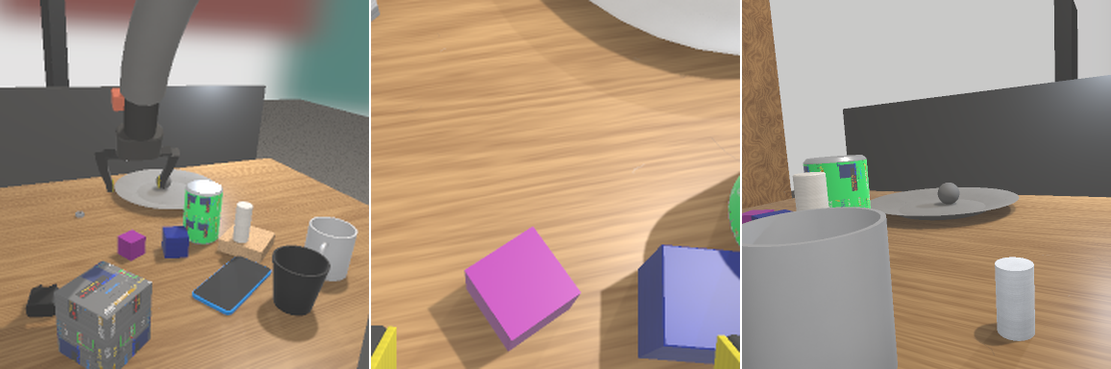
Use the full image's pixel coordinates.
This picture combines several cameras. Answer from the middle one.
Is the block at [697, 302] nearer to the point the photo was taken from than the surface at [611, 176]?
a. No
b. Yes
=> b. Yes
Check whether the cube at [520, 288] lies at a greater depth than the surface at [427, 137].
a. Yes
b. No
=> b. No
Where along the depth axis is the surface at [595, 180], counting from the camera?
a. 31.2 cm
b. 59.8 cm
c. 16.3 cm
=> a. 31.2 cm
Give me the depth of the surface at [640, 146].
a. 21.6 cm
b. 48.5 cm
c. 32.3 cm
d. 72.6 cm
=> c. 32.3 cm
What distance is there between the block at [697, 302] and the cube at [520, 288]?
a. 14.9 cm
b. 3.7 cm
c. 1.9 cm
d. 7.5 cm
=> d. 7.5 cm
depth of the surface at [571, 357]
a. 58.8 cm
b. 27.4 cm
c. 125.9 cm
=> b. 27.4 cm
